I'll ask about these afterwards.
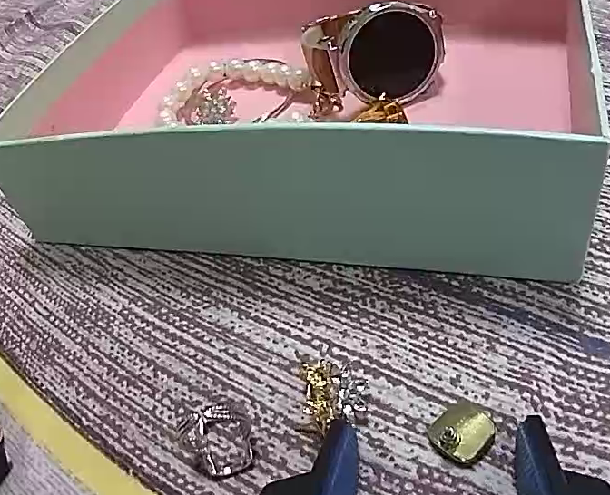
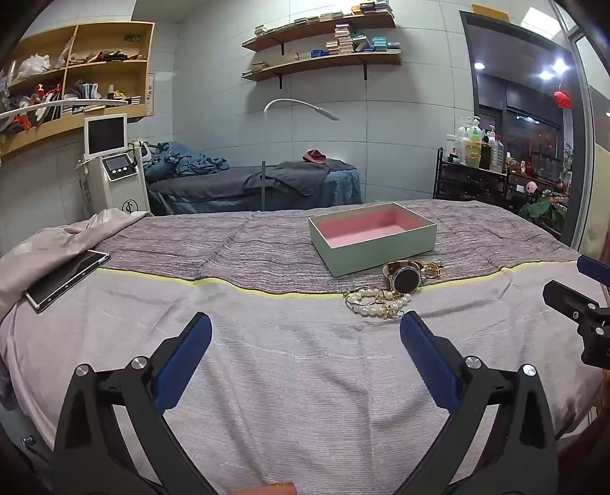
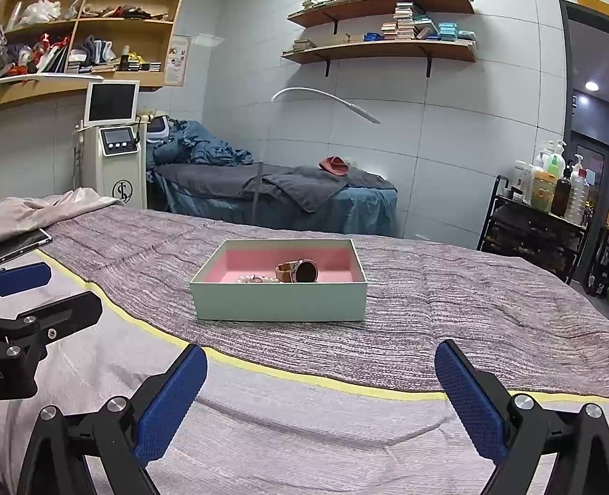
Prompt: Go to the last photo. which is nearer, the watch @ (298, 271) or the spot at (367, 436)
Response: the spot at (367, 436)

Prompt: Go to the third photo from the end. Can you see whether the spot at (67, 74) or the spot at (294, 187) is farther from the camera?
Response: the spot at (67, 74)

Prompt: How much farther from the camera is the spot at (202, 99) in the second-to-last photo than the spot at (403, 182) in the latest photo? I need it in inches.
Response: 19.6 in

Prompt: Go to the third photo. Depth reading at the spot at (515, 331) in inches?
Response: 11.0 in

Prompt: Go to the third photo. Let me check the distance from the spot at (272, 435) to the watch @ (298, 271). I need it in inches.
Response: 9.2 in

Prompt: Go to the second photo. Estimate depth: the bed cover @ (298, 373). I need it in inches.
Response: 7.6 in

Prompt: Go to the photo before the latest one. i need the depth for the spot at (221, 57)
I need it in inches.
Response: 65.4 in

